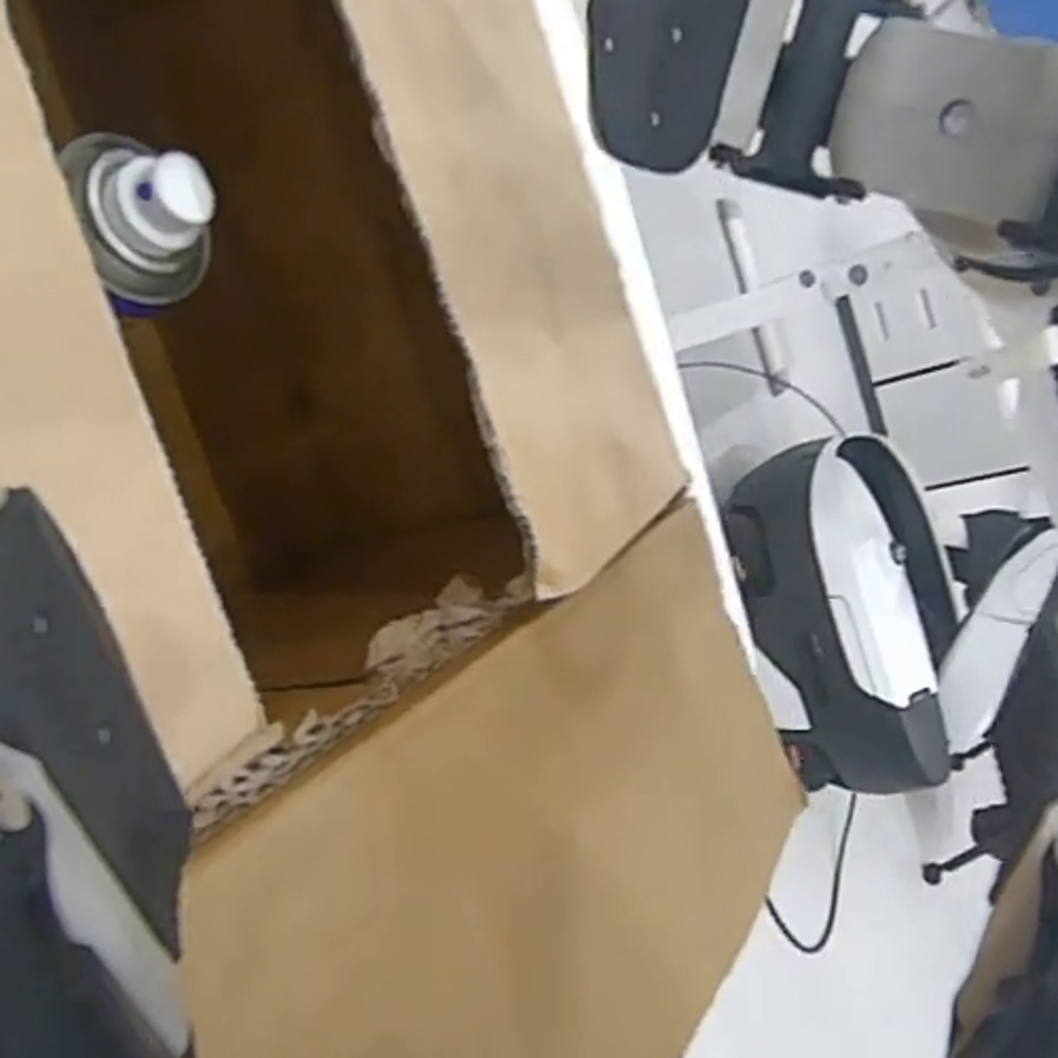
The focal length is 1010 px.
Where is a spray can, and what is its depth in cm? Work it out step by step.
Pixel: (142, 199)
Edges: (121, 137), (180, 300)
Size in pixels = sqrt((180 - 121)^2 + (300 - 137)^2) = 173 px
Physical size ≈ 4.3 cm
Distance = focal length * physical size / size in pixels = 1010 * 4.3 / 173 = 25.1 cm
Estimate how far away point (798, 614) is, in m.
1.88
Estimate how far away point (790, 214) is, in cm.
285.8
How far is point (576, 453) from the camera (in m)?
0.29
